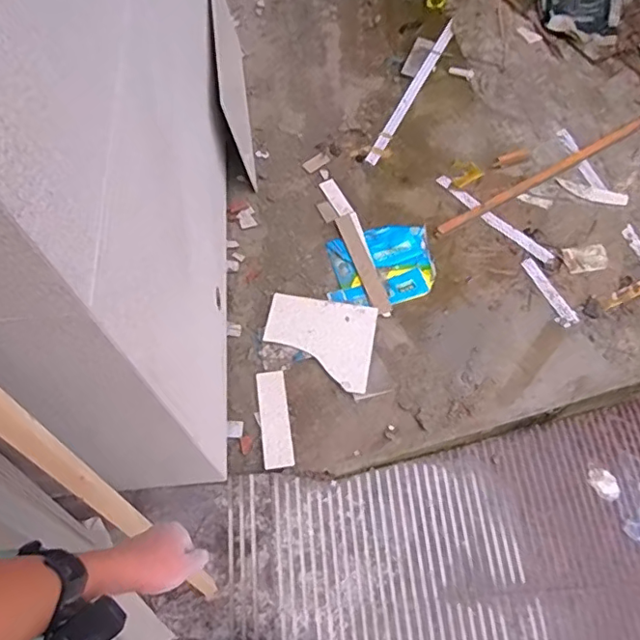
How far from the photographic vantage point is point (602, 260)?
5.901 feet

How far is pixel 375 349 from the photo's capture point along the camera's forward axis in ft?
5.459

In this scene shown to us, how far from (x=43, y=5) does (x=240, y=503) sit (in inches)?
44.55

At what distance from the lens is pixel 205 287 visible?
1.392m

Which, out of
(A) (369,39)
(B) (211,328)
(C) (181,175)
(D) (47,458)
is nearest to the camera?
(D) (47,458)

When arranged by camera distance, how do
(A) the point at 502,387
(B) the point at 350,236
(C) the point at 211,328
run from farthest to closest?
(B) the point at 350,236 > (A) the point at 502,387 > (C) the point at 211,328

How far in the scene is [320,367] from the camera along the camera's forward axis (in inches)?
64.22

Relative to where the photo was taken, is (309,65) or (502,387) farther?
(309,65)

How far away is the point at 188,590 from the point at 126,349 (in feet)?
2.588

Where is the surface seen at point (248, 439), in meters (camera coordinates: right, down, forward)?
(-0.200, 0.336, 1.488)

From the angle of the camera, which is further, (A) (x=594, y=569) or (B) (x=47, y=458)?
(A) (x=594, y=569)

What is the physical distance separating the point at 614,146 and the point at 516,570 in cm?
153.5

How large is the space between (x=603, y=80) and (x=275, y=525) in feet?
6.771

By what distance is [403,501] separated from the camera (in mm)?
1466

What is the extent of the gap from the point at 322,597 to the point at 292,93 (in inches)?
72.23

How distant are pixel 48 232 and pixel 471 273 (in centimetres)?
144.1

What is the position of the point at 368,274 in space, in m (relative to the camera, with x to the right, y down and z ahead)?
(0.159, -0.146, 1.798)

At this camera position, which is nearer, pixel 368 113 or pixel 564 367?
pixel 564 367

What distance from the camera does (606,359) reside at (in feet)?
5.346

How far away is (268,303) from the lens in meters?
1.725

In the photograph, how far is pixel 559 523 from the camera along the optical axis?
151.7 centimetres

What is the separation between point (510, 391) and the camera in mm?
1568

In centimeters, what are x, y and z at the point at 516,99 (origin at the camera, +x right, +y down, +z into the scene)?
(76.8, -85.4, 218.4)
